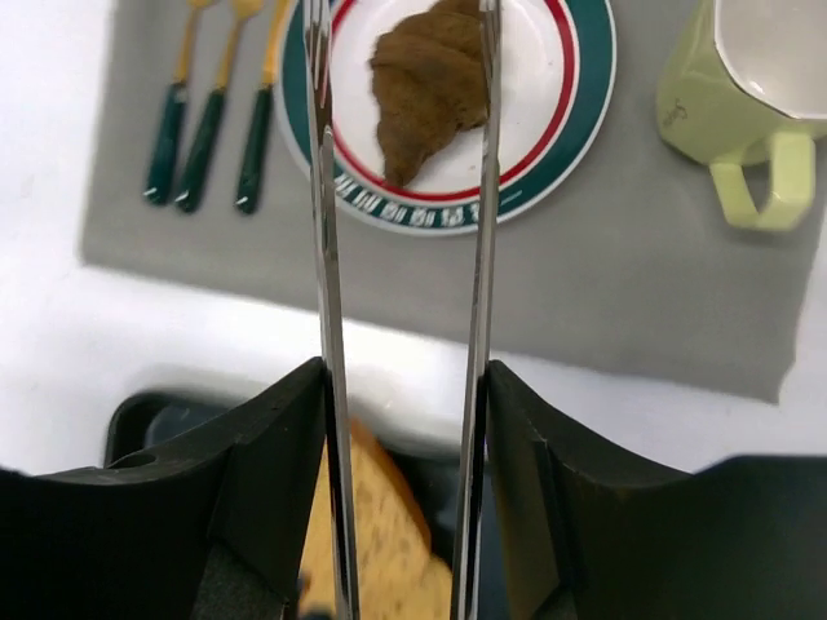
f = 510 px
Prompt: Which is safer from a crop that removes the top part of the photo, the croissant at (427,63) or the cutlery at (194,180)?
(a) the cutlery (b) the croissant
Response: a

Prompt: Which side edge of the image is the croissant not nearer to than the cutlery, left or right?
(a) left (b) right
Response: a

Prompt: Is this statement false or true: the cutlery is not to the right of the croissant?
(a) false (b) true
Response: b

